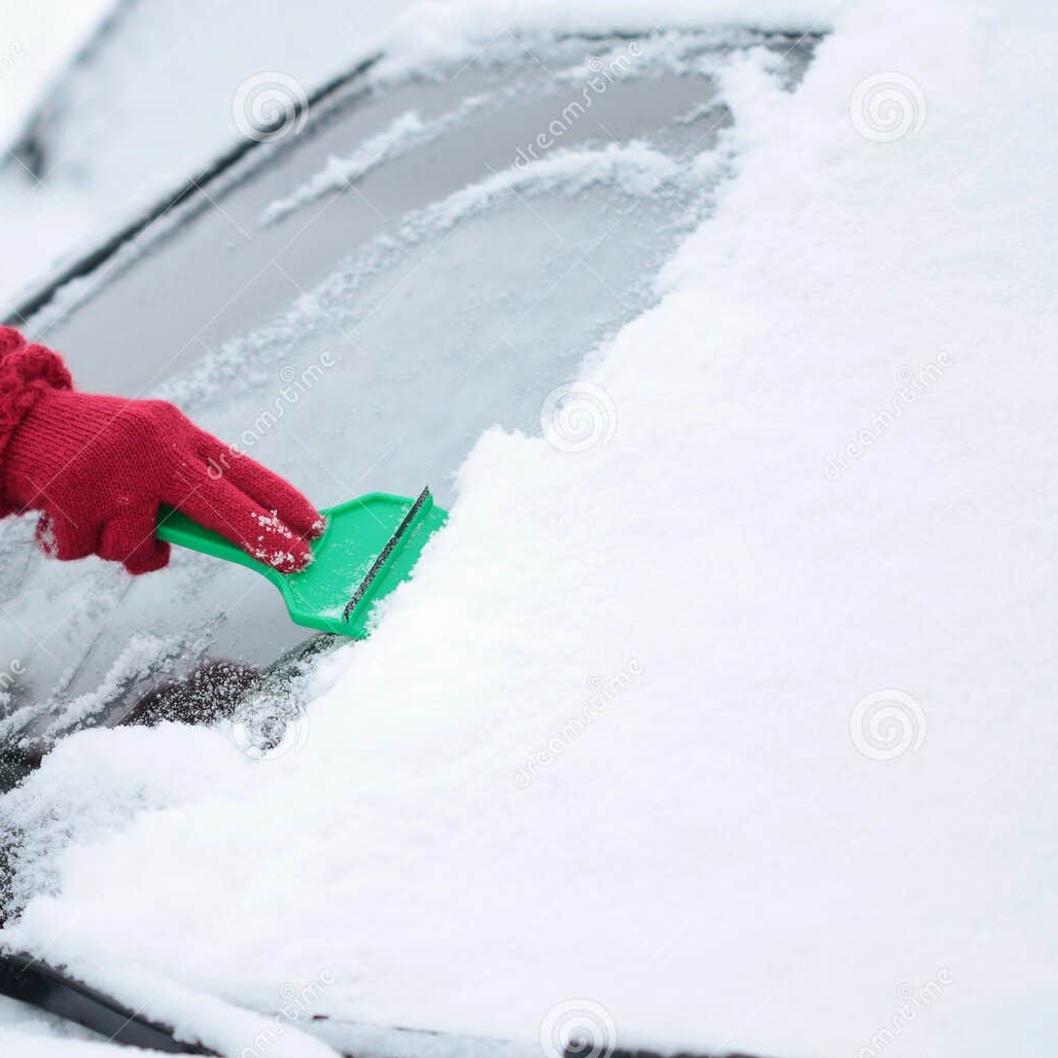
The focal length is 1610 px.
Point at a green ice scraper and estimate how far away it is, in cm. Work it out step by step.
Position in the image: (339, 557)
Opposite edges: (164, 540), (424, 548)
Apparent size = √((424 - 164)² + (548 - 540)²) = 260 px
Physical size ≈ 12.0 cm
Distance from the camera = focal length · physical size / apparent size = 1610 · 12.0 / 260 = 74.3 cm
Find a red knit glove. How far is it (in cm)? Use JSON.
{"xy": [42, 444], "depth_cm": 72.8}
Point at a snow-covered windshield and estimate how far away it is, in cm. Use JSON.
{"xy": [277, 361], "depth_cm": 89.0}
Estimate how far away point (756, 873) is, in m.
0.589
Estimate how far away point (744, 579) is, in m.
0.672
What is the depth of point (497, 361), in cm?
83.6
